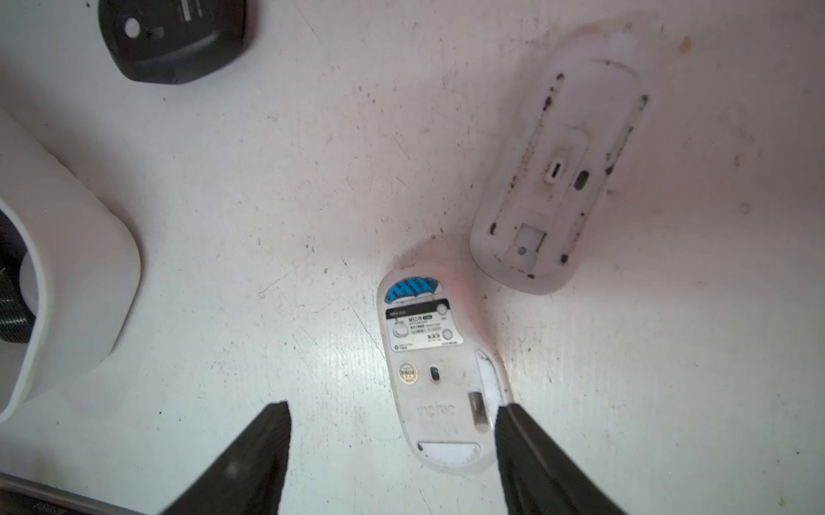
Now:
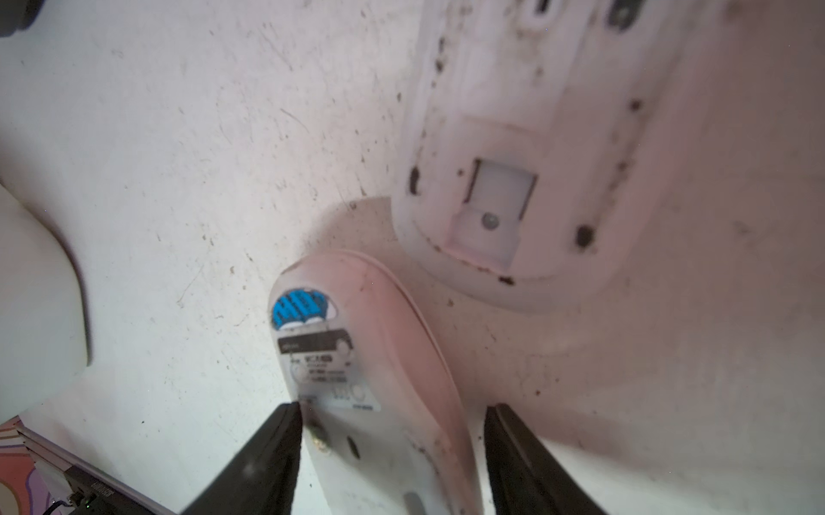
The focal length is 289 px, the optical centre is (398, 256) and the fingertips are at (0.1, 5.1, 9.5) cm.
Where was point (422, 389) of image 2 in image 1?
[486, 331]
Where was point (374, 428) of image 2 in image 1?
[455, 355]
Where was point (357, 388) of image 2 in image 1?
[448, 332]
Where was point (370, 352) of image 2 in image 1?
[459, 311]
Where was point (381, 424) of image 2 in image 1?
[461, 351]
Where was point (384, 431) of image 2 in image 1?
[462, 355]
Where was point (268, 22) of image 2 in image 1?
[399, 133]
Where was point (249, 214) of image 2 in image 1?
[353, 234]
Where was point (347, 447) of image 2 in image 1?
[429, 374]
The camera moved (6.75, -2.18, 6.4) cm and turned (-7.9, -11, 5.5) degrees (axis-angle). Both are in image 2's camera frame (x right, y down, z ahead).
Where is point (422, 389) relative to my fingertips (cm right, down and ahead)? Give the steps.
Match in image 1: (486, 331)
Lens distortion: small
Corrected for the turn = (486, 331) rotated by (7.9, 11, -5.5) degrees = (554, 282)
Shift in x = 554 - 422 = 132 px
Pixels from centre = 554 - 398 = 156 px
Depth = (focal length * move right - pixels from centre * move ahead) / shift = (289 * 6.75 - 156 * 6.4) / 132 = (1950.75 - 998.4) / 132 = 952.35 / 132 = 7.2 cm
Right of the camera ~ 0.6 cm
Down from the camera ~ 3.1 cm
From the fingertips = (right, down, depth) - fingertips = (0.6, 3.1, 7.2) - (0.1, 5.1, 9.5) = (0.5, -2.0, -2.3) cm
Between the fingers? no
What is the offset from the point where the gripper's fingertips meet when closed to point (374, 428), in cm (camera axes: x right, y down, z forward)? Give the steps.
Match in image 1: (455, 355)
Lens distortion: small
Corrected for the turn = (455, 355) rotated by (7.9, 11, -5.5) degrees = (520, 308)
Shift in x = 520 - 374 = 146 px
Pixels from centre = 520 - 398 = 122 px
Depth = (focal length * move right - pixels from centre * move ahead) / shift = (289 * 6.75 - 122 * 6.4) / 146 = (1950.75 - 780.8) / 146 = 1169.95 / 146 = 8.0 cm
Right of the camera ~ -0.7 cm
Down from the camera ~ 4.4 cm
From the fingertips = (right, down, depth) - fingertips = (-0.7, 4.4, 8.0) - (0.1, 5.1, 9.5) = (-0.8, -0.7, -1.5) cm
Between the fingers? maybe
